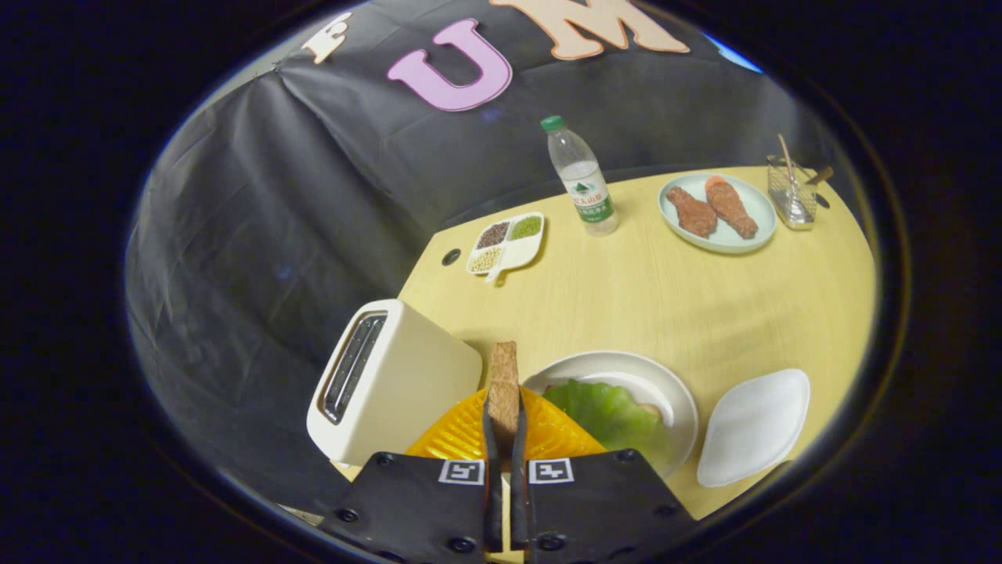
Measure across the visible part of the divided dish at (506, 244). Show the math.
True size ≈ 17.9 cm
Opposite edges: (465, 267), (545, 225)
Size in the image = sqrt((545 - 465)^2 + (267 - 225)^2) = 90 px
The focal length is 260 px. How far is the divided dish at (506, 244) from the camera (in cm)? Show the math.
Distance = focal length * true size / size in the image = 260 * 17.9 / 90 = 51.7 cm
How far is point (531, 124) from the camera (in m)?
0.458
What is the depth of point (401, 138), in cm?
52.9
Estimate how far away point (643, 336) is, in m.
0.258
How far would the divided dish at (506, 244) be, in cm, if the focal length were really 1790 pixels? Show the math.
Distance = focal length * true size / size in the image = 1790 * 17.9 / 90 = 356.0 cm
